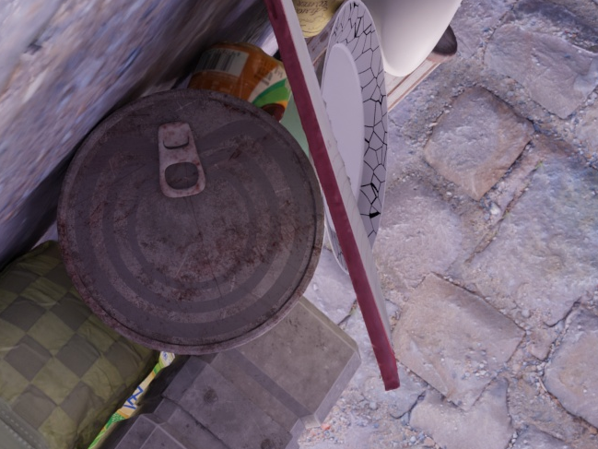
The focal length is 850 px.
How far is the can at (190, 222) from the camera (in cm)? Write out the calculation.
Edge pixels: (57, 222), (323, 222)
Physical size: about 13.5 cm
Apparent size = 323 - 57 = 266 px
Distance from the camera = focal length * physical size / apparent size = 850 * 13.5 / 266 = 43.1 cm
